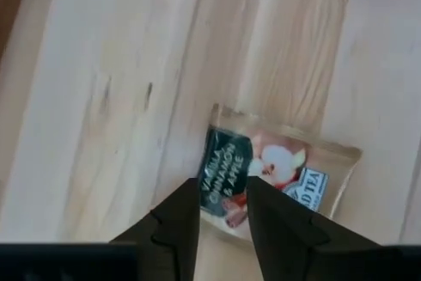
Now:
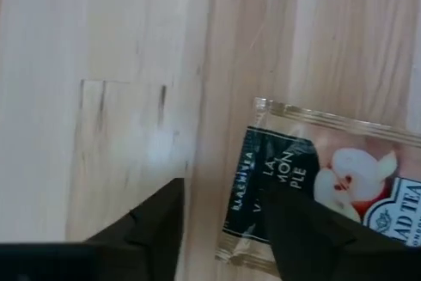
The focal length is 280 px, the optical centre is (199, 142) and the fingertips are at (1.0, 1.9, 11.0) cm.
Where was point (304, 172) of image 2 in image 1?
[242, 160]
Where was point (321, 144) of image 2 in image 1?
[256, 141]
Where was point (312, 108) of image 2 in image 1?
[253, 113]
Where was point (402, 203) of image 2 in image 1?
[306, 185]
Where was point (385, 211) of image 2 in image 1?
[294, 191]
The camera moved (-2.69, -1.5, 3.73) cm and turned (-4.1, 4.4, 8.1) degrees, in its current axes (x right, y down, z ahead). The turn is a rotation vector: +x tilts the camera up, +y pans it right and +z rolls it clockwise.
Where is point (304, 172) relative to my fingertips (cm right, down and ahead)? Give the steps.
Same point in image 1: (242, 160)
Lens distortion: small
Without the rotation = (242, 160) rotated by (4.1, -4.4, -8.1) degrees = (221, 135)
Disparity in x = 221 - 304 = -83 px
Pixels from centre = 221 - 199 = 22 px
Depth = (focal length * move right - pixels from centre * move ahead) / disparity = (280 * (-2.69) - 22 * 3.73) / (-83) = (-753.2 - 82.06) / (-83) = -835.26 / (-83) = 10.1 cm
Right of the camera = (x - centre x) * depth / focal length = (304 - 199) * 10.1 / 280 = 3.8 cm
Down from the camera = (y - centre y) * depth / focal length = (172 - 142) * 10.1 / 280 = 1.1 cm
From the fingertips = (right, down, depth) - fingertips = (3.8, 1.1, 10.1) - (1.0, 1.9, 11.0) = (2.8, -0.8, -0.9) cm
Is that point where the fingertips would close? maybe
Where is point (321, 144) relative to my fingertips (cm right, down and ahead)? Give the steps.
Same point in image 1: (256, 141)
Lens distortion: small
Without the rotation = (256, 141) rotated by (4.1, -4.4, -8.1) degrees = (232, 115)
Disparity in x = 232 - 321 = -89 px
Pixels from centre = 232 - 199 = 33 px
Depth = (focal length * move right - pixels from centre * move ahead) / disparity = (280 * (-2.69) - 33 * 3.73) / (-89) = (-753.2 - 123.09) / (-89) = -876.29 / (-89) = 9.8 cm
Right of the camera = (x - centre x) * depth / focal length = (321 - 199) * 9.8 / 280 = 4.3 cm
Down from the camera = (y - centre y) * depth / focal length = (144 - 142) * 9.8 / 280 = 0.1 cm
From the fingertips = (right, down, depth) - fingertips = (4.3, 0.1, 9.8) - (1.0, 1.9, 11.0) = (3.3, -1.8, -1.2) cm
Is that point where the fingertips would close? no
